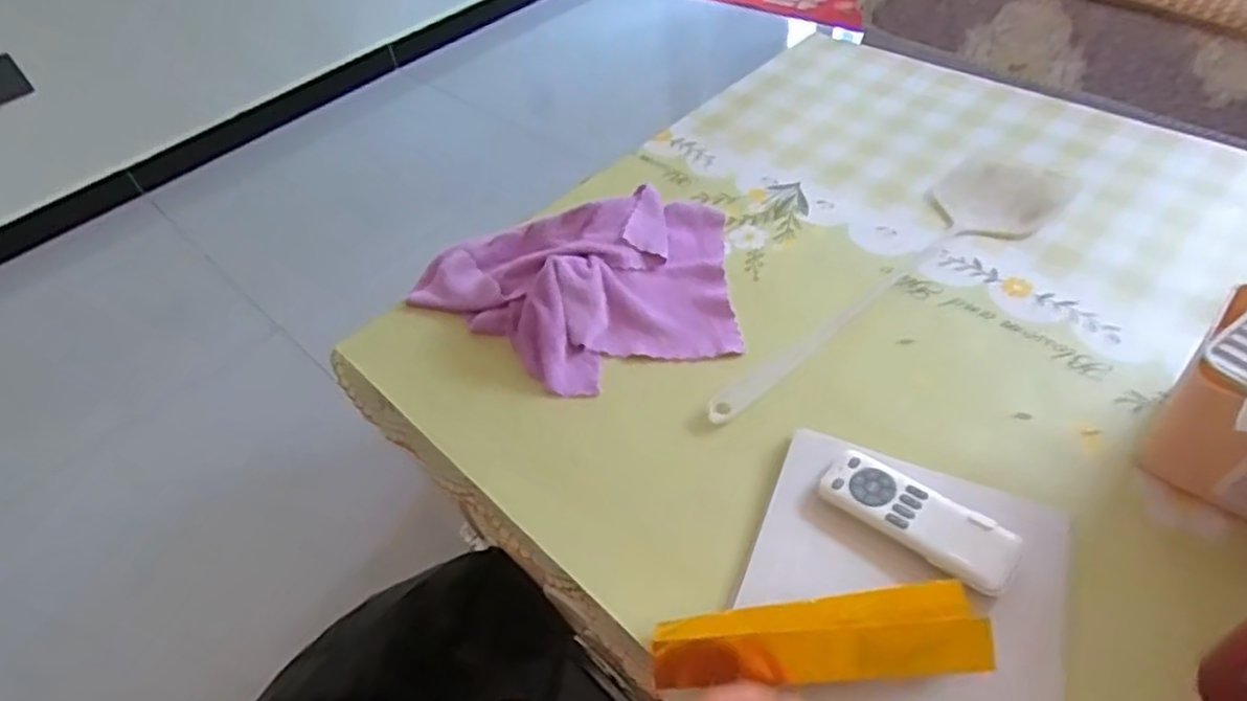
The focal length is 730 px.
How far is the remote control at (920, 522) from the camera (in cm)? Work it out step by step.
Edges: (830, 466), (1014, 572)
Physical span across the line of sight ≈ 14.2 cm
Apparent span = √((1014 − 830)² + (572 − 466)²) = 212 px
Distance from the camera = focal length × physical span / apparent span = 730 × 14.2 / 212 = 48.9 cm
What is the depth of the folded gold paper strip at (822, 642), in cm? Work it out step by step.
Edges: (652, 657), (992, 625)
Physical span across the line of sight ≈ 19.9 cm
Apparent span = √((992 − 652)² + (657 − 625)²) = 342 px
Distance from the camera = focal length × physical span / apparent span = 730 × 19.9 / 342 = 42.5 cm
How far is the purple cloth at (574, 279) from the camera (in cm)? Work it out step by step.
Edges: (406, 303), (722, 213)
Physical span across the line of sight ≈ 30.5 cm
Apparent span = √((722 − 406)² + (303 − 213)²) = 329 px
Distance from the camera = focal length × physical span / apparent span = 730 × 30.5 / 329 = 67.7 cm
